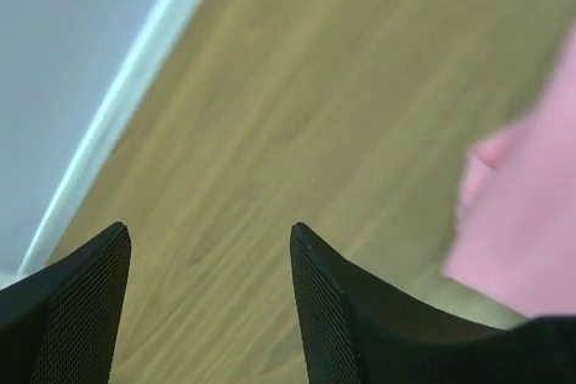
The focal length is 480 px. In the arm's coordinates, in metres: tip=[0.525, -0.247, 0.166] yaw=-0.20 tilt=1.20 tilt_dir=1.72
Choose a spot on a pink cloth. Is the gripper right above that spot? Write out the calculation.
Pink cloth: at (532, 247)
Going straight down, the gripper lands at: (390, 238)
Error right in the image ~ 0.066 m
Error up in the image ~ -0.006 m
Image right, in the arm's axes = (cos(yaw), sin(yaw)) = (cos(-0.20), sin(-0.20)) = (0.980, -0.199)
Image up, in the arm's axes = (-sin(yaw), cos(yaw)) = (0.199, 0.980)
Move = error right * image right + error up * image up = 0.066 * (0.980, -0.199) + (-0.006) * (0.199, 0.980) = (0.063, -0.019) m
New position = tip + move = (0.525, -0.247) + (0.063, -0.019) = (0.588, -0.266) m
Length of the move = sqrt(0.063**2 + (-0.019)**2) = 0.066 m
Lined up (within 0.02 m)? 0.066 >= 0.02, so no
